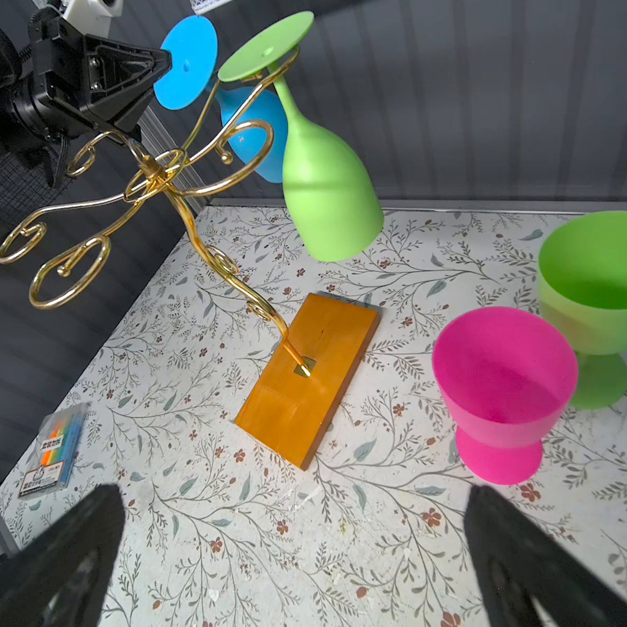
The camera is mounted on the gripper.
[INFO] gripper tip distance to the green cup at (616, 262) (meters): 0.325
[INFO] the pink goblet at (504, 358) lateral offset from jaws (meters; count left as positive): -0.171
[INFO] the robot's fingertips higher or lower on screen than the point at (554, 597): higher
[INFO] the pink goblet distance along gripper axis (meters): 0.171
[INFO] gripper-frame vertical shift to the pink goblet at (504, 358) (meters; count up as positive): -0.077
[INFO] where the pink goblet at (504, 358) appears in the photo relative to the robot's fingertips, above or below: above
